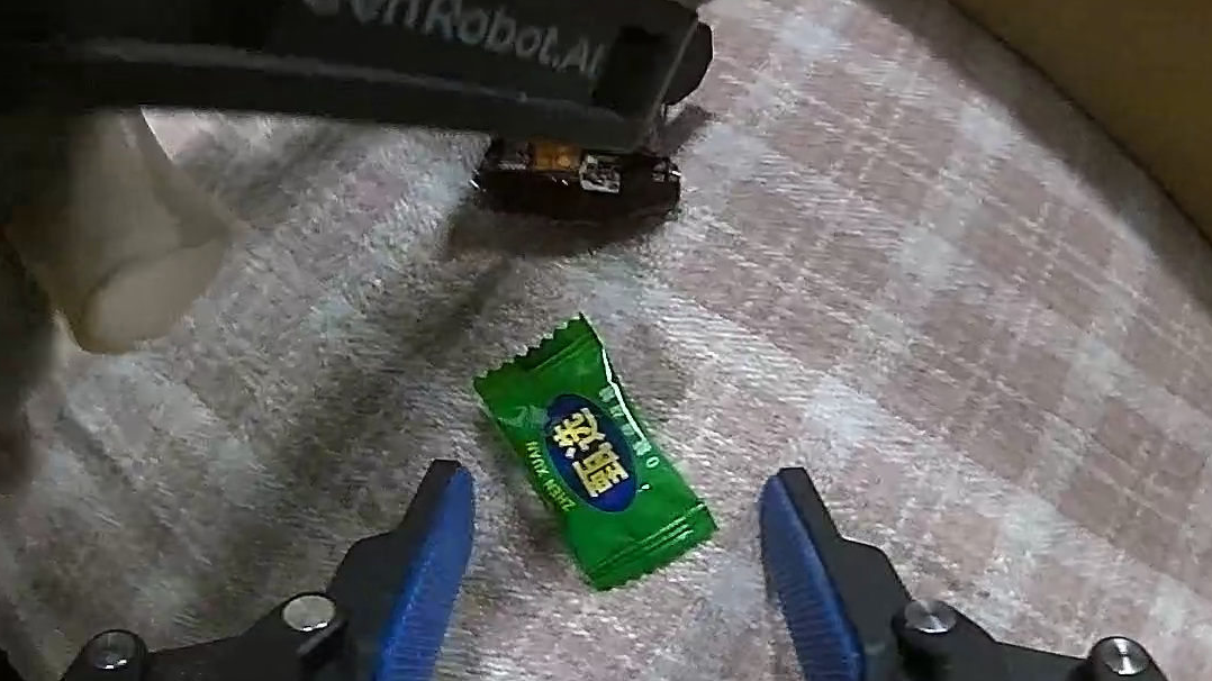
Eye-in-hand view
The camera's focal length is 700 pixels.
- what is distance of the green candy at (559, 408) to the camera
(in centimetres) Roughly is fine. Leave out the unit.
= 12
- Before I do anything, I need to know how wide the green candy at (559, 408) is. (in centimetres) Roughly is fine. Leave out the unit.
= 2
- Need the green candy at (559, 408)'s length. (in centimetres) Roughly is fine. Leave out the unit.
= 5
